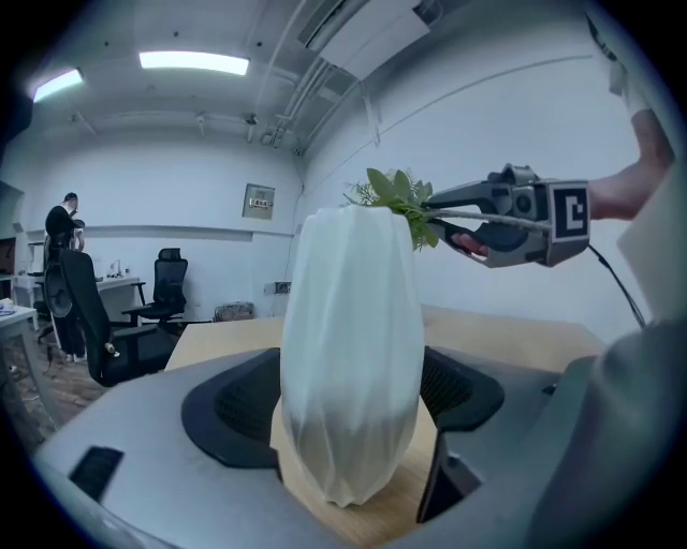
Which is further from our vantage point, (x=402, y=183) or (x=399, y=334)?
(x=402, y=183)

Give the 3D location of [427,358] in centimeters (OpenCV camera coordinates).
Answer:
(4.0, 4.2, 6.9)

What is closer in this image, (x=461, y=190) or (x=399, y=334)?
(x=399, y=334)

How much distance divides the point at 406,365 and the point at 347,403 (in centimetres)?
3.2

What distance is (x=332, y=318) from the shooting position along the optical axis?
67 millimetres

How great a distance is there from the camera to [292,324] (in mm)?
71

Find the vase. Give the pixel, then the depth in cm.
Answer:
[349, 354], 6.4 cm

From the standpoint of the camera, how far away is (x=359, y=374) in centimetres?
6.3

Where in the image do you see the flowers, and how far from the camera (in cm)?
[399,198], 17.8 cm

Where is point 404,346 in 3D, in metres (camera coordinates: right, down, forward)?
(0.027, 0.034, 0.067)

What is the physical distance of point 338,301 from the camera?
0.221ft

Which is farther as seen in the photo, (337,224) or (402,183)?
(402,183)

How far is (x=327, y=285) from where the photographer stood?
0.230 feet

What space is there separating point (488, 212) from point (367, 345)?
0.700 ft

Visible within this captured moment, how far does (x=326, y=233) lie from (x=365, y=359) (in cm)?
6.0

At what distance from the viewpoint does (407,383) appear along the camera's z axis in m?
0.065

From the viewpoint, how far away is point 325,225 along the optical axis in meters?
0.076

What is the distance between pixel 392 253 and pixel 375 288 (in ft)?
0.060

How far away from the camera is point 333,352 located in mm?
64
